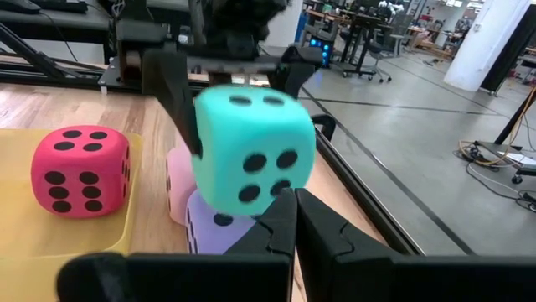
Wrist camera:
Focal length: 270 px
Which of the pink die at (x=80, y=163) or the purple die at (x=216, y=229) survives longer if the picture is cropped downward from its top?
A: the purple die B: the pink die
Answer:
A: the purple die
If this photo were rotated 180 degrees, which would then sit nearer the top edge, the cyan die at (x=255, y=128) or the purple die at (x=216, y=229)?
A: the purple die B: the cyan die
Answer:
A: the purple die
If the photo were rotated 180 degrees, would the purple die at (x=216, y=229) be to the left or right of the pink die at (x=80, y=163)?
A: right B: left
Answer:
B: left
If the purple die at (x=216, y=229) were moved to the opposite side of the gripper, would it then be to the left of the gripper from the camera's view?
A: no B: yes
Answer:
A: no
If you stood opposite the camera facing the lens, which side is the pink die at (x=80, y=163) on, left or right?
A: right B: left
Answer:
A: right
